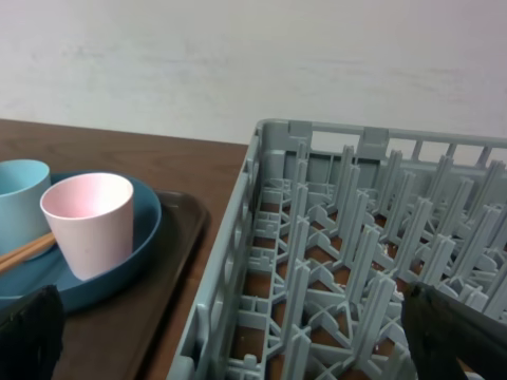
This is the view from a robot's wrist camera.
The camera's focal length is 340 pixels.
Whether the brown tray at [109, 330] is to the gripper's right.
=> nope
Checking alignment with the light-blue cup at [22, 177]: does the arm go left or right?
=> Hmm, left.
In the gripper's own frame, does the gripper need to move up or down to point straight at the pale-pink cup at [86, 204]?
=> In the tool frame, the vertical direction toward the pale-pink cup at [86, 204] is down.
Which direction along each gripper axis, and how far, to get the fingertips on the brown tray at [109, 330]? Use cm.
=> The hand-frame displacement from the fingertips to the brown tray at [109, 330] is 9.7cm to the left, 15.4cm down and 13.6cm forward.
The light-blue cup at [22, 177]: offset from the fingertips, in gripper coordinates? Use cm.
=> Measured from the fingertips in the gripper frame, the light-blue cup at [22, 177] lies 20.4cm to the left, 6.0cm down and 24.1cm forward.
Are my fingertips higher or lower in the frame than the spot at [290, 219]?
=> In the frame, the fingertips appear lower than the spot at [290, 219].
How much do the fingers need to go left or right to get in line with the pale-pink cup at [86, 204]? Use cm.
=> 13.3cm to the left to line up with the pale-pink cup at [86, 204].
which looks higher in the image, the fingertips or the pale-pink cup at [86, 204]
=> The pale-pink cup at [86, 204] is higher in the image.
